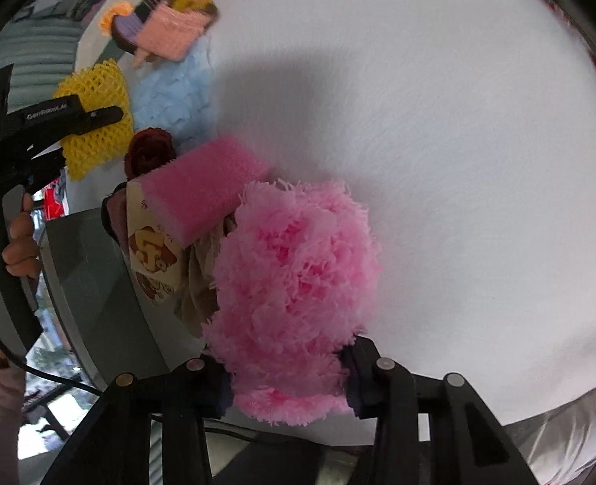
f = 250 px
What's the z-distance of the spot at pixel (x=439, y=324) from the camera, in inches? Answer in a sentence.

The spot at pixel (x=439, y=324) sits 5.2in from the camera.

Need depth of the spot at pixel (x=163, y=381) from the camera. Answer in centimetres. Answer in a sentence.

The depth of the spot at pixel (x=163, y=381) is 6.5cm.

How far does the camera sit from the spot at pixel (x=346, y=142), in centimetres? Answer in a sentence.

Looking through the camera, the spot at pixel (x=346, y=142) is about 13.3cm away.

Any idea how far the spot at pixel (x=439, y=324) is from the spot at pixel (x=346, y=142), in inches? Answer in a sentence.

Taking depth into account, the spot at pixel (x=439, y=324) and the spot at pixel (x=346, y=142) are 5.0in apart.

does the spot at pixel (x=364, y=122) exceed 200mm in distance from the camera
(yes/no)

no

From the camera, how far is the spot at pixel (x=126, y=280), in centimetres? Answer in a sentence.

The distance from the camera to the spot at pixel (x=126, y=280) is 27.8cm.

